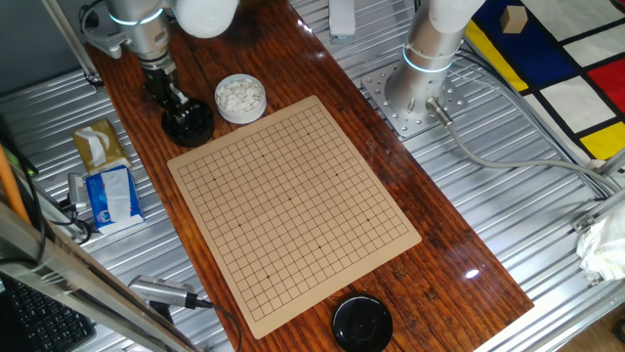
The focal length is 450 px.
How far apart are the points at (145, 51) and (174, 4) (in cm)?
17.3
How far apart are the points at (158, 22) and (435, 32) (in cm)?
57.0
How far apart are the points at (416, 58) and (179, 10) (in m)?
0.563
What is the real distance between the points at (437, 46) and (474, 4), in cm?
12.5
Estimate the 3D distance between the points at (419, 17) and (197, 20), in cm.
49.5
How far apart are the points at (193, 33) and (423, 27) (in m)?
0.500
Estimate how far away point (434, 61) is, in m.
1.043
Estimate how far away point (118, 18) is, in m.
0.822
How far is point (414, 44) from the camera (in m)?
1.037
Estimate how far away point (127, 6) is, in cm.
79.7
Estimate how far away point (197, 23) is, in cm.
75.5
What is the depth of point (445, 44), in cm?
99.7
